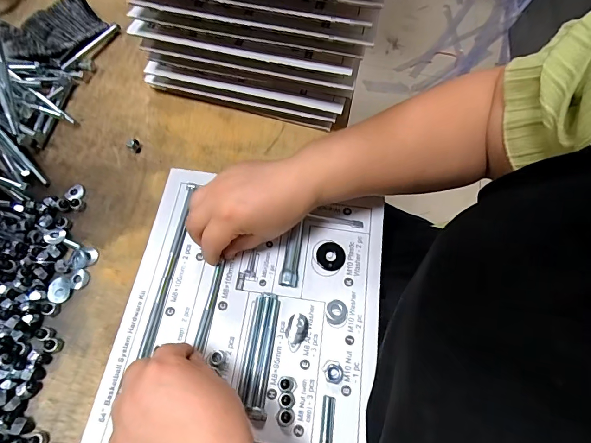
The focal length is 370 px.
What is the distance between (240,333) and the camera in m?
0.35

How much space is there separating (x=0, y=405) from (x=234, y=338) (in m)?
0.20

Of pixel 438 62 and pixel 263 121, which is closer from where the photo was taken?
pixel 263 121

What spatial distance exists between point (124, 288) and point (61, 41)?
34.9cm

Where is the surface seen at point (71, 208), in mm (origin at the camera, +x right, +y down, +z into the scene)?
(-240, -14, 394)

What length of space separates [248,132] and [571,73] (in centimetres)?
32.7

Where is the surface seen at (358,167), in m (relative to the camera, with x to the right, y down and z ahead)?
(0.056, -0.048, 0.326)

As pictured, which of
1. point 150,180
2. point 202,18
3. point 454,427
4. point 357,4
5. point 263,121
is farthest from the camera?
point 263,121

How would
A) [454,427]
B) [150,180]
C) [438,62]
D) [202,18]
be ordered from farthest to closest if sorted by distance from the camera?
[438,62] → [150,180] → [202,18] → [454,427]

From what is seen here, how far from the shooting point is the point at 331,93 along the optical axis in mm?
408

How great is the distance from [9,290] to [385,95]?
4.776 ft

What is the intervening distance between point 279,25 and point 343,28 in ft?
0.20

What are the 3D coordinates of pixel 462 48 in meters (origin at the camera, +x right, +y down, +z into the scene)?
(0.729, -0.755, 1.608)

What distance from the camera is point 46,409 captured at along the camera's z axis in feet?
1.04

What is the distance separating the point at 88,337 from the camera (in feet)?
1.13

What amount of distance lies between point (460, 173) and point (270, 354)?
0.25m

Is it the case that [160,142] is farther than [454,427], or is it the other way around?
[160,142]

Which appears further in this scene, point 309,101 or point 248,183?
point 309,101

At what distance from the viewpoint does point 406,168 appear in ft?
1.09

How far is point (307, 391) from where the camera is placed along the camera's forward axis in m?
0.33

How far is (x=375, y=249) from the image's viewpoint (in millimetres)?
390

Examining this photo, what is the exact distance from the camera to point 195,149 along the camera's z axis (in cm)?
44.0

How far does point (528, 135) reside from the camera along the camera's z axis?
0.27m
